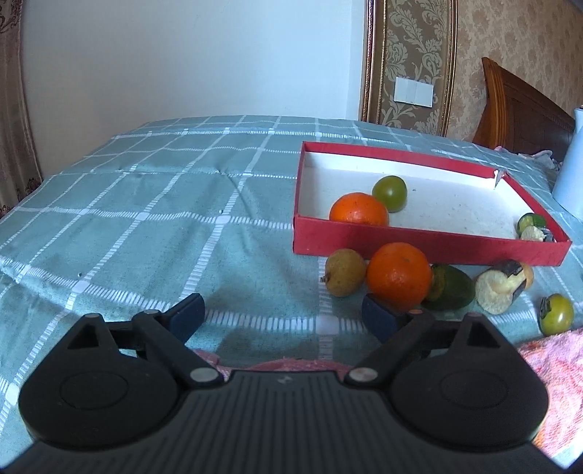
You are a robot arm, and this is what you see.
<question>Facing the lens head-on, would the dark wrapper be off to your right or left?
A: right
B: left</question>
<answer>B</answer>
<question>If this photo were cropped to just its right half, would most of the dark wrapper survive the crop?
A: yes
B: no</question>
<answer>A</answer>
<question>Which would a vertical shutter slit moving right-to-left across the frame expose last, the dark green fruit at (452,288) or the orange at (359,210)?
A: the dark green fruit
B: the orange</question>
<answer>B</answer>
